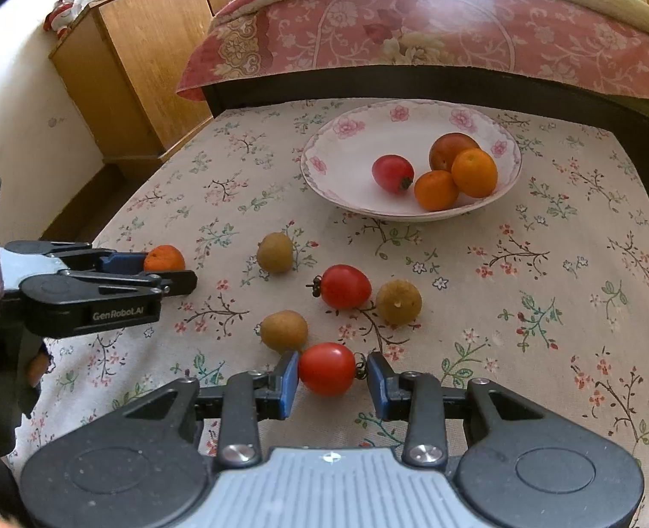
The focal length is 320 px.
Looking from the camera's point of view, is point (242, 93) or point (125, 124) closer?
point (242, 93)

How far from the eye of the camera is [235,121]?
1.408 ft

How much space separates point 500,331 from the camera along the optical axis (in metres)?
0.16

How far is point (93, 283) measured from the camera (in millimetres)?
144

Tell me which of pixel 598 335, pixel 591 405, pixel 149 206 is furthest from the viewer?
pixel 149 206

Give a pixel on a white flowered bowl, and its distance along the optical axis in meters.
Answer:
(328, 137), 0.285 meters

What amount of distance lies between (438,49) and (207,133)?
33.4 centimetres

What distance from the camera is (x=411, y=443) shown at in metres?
0.06

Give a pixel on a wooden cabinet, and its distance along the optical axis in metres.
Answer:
(136, 64), 0.592 metres

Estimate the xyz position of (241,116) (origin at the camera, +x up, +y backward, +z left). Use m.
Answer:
(0.222, -0.434, 0.124)

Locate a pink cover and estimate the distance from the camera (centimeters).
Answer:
(414, 34), 29.0 centimeters

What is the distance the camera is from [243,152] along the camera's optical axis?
35.9cm

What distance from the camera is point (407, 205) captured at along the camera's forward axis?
0.23 metres

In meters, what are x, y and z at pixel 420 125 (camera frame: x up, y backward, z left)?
(0.141, -0.292, -0.095)

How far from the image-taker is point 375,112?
300 millimetres

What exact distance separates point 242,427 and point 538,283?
0.632 ft

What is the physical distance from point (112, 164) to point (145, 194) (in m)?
0.89

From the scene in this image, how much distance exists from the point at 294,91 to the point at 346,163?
0.21 m

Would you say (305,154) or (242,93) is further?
(242,93)

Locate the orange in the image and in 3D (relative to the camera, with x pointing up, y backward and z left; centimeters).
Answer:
(163,257), at (0.6, -23.2, 12.8)

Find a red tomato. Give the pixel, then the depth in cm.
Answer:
[393, 174], 22.7 cm

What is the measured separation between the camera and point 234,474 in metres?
0.05
